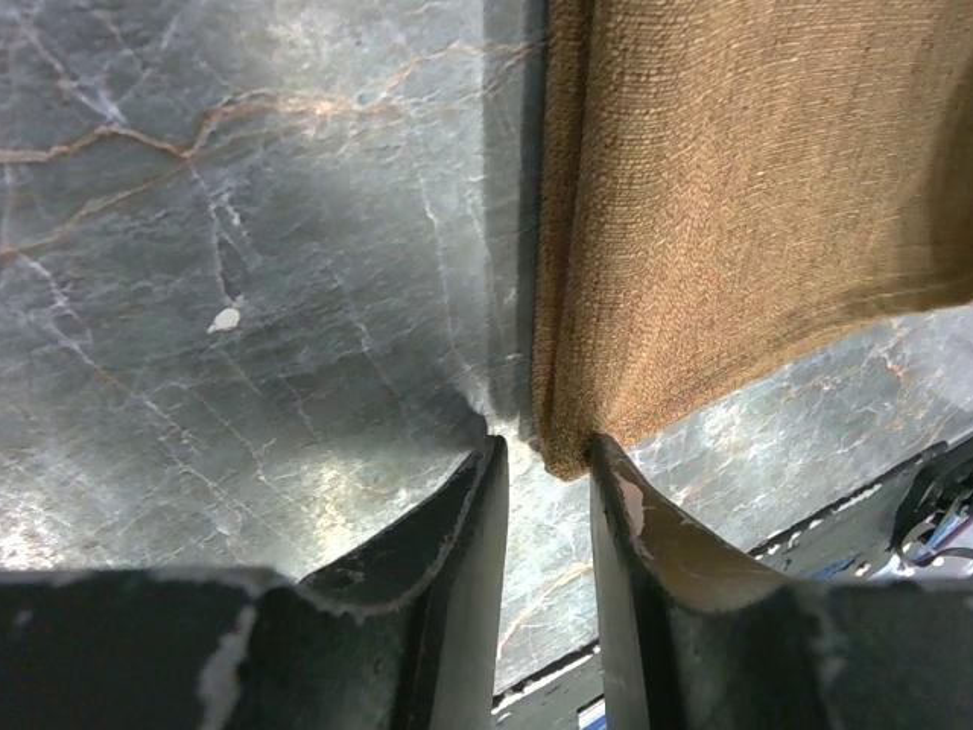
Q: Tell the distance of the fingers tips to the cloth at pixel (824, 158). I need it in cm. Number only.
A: 10.0
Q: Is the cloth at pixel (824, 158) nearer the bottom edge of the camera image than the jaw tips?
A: no
